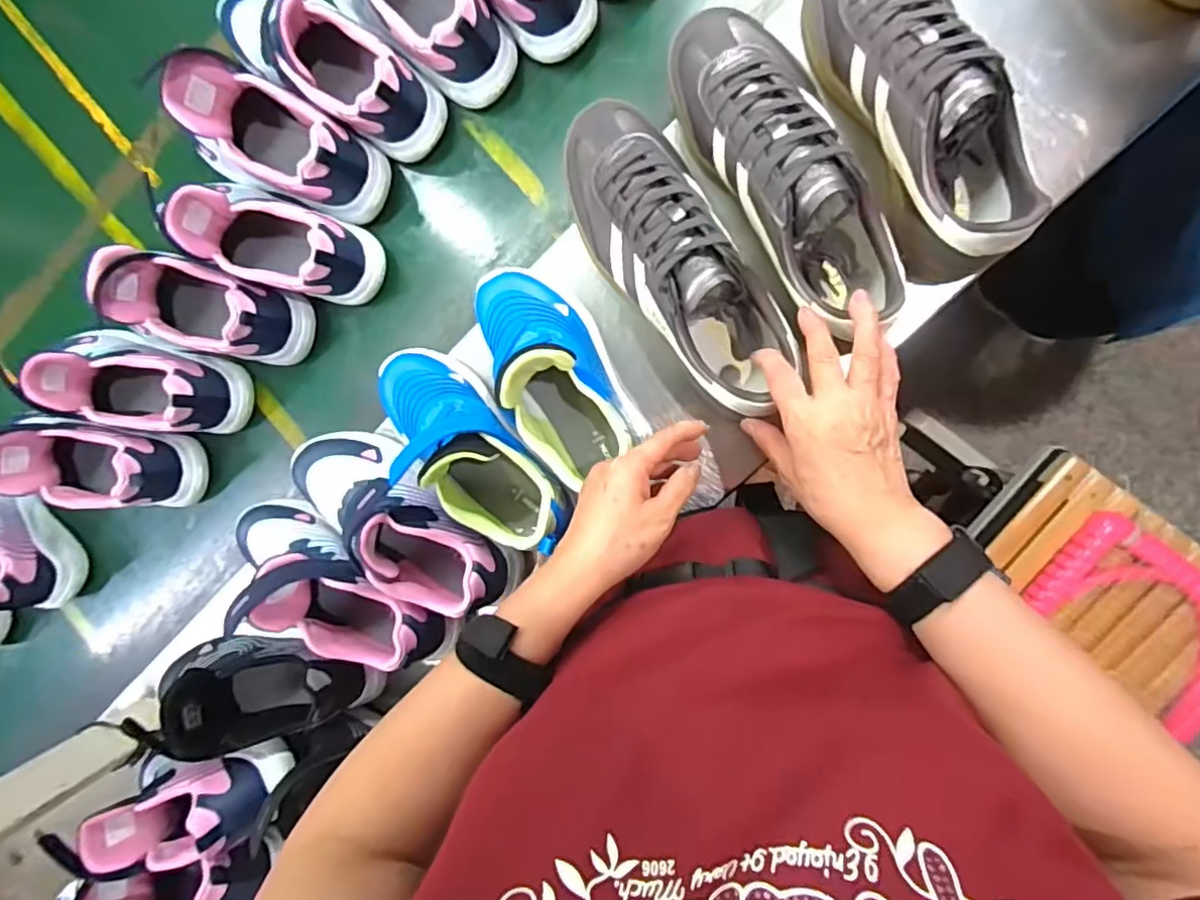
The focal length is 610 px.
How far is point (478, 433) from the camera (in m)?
0.46
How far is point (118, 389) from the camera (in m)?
0.54
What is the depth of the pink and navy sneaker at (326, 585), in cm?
52.5
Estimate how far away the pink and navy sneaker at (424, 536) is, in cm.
51.6
